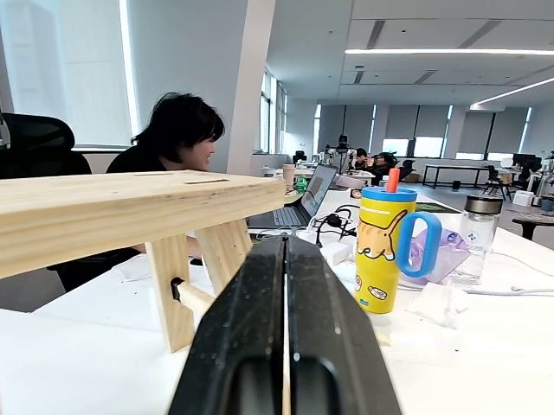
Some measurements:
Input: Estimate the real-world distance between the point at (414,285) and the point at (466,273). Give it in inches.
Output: 5.0 inches
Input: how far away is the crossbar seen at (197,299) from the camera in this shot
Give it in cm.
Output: 27.1 centimeters
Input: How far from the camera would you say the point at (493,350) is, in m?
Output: 0.365 meters
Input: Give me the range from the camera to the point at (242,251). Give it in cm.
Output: 21.1 centimeters
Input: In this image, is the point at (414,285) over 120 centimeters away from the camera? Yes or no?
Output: No
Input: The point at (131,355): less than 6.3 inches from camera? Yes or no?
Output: No
